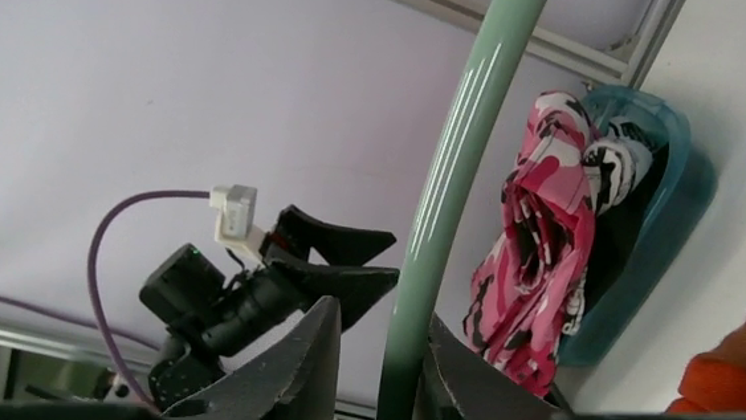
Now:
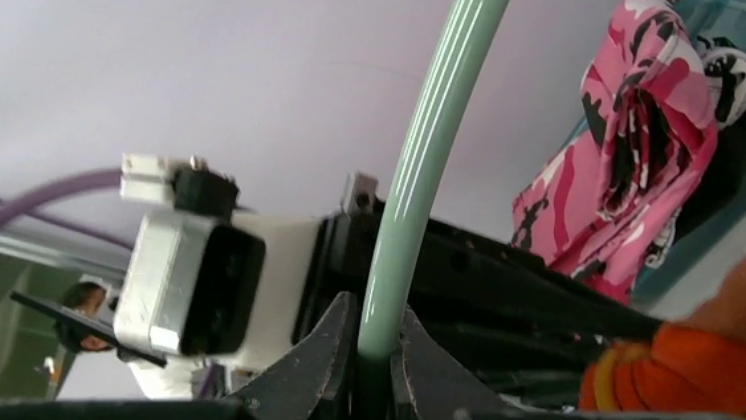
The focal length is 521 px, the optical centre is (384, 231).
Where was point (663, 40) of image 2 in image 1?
[540, 140]
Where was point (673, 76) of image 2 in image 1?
[543, 171]
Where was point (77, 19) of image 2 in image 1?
[85, 152]
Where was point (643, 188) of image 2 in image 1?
[549, 265]
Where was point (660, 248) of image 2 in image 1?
[573, 316]
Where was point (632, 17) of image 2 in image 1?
[537, 115]
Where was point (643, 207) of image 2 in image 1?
[549, 281]
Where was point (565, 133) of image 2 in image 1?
hidden
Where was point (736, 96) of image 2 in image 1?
[612, 181]
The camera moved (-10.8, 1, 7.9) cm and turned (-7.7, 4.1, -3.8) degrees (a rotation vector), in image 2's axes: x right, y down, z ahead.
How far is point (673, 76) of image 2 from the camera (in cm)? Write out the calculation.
Match in image 1: (543, 171)
Lens distortion: small
Corrected for the turn = (543, 171) rotated by (7.7, -4.1, 3.8) degrees = (512, 110)
Disparity in x = 512 - 673 = -161 px
Pixels from centre = 512 - 384 = 128 px
Depth = (focal length * move right - pixels from centre * move ahead) / disparity = (521 * (-10.8) - 128 * 7.9) / (-161) = (-5626.8 - 1011.2) / (-161) = -6638 / (-161) = 41.2 cm
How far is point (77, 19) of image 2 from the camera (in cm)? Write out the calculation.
Match in image 1: (85, 152)
Lens distortion: small
Corrected for the turn = (85, 152) rotated by (7.7, -4.1, 3.8) degrees = (31, 50)
Disparity in x = 31 - 77 = -46 px
Pixels from centre = 31 - 384 = -353 px
Depth = (focal length * move right - pixels from centre * move ahead) / disparity = (521 * (-10.8) - (-353) * 7.9) / (-46) = (-5626.8 - (-2788.7)) / (-46) = -2838.1 / (-46) = 61.7 cm
